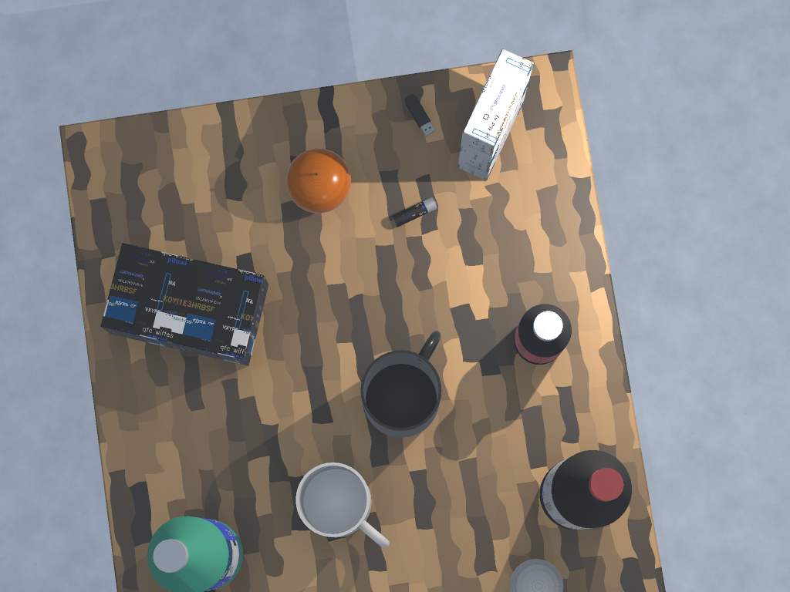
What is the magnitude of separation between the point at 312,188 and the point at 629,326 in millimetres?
1108

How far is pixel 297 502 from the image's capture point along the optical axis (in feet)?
5.71

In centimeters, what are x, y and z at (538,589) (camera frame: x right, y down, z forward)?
(15.0, 30.8, 175.4)

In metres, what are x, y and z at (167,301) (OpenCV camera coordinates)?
(-0.244, 0.005, 1.793)

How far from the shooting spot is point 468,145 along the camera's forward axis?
5.773 feet

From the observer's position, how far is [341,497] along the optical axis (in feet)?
5.98

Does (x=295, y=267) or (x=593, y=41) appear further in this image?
(x=593, y=41)

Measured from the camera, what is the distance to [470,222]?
6.138ft

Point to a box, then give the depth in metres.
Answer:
[494, 114], 1.720 metres

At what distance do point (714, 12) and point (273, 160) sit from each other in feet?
4.11

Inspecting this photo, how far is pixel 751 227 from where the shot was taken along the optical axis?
9.256ft

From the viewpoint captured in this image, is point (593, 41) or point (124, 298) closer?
point (124, 298)

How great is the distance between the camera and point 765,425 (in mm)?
2771

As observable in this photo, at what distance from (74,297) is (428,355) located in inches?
45.20

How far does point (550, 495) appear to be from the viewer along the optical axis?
1.69 metres

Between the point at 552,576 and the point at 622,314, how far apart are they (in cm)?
109.2

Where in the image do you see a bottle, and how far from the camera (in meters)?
(542, 334), 1.730 meters

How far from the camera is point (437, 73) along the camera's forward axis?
189.7 cm
